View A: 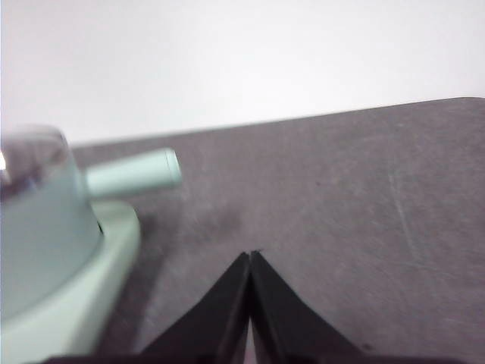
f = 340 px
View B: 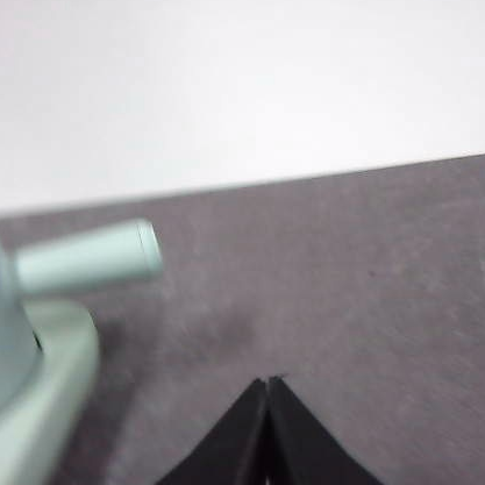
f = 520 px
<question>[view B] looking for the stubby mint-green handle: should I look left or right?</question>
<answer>Left.</answer>
